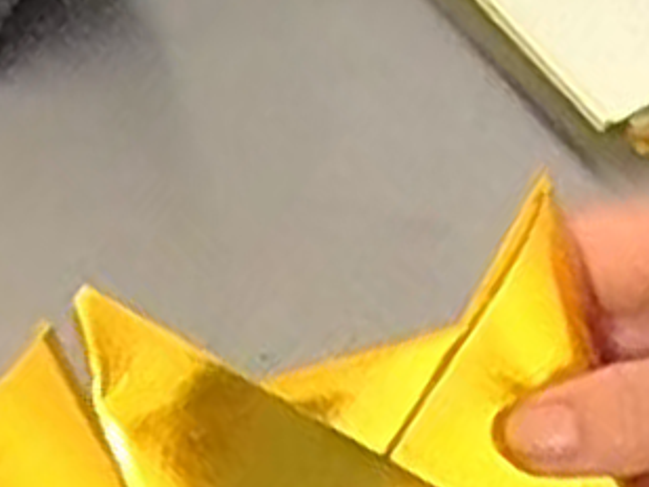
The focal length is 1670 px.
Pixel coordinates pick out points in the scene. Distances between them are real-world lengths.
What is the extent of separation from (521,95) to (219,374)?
22.3 cm

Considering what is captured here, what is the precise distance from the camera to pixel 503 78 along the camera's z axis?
53.4 cm

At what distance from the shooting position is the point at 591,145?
19.36 inches

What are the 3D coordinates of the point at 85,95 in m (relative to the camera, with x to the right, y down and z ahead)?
(-0.078, -0.048, 0.561)

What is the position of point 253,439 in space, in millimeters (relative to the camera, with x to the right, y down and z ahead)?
(-14, 38, 326)

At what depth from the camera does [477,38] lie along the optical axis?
1.769 ft

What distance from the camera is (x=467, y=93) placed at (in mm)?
539

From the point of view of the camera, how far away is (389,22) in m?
0.575

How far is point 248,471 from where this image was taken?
326mm

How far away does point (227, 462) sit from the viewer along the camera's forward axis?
325mm

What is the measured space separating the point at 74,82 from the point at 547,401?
281 millimetres

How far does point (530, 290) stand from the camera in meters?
0.354

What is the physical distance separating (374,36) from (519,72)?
2.79 inches

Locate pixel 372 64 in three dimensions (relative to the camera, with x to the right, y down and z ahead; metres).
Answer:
(0.016, -0.060, 0.563)

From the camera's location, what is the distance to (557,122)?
19.82 inches

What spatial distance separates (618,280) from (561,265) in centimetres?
1.3
